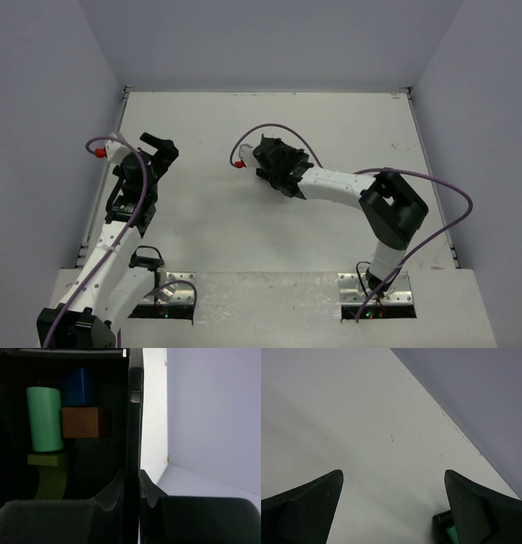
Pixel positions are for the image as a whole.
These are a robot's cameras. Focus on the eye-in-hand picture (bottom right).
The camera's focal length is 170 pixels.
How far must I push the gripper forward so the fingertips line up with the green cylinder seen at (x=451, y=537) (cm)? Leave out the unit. 3.6
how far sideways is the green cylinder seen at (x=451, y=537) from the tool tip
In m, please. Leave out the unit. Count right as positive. 0.126
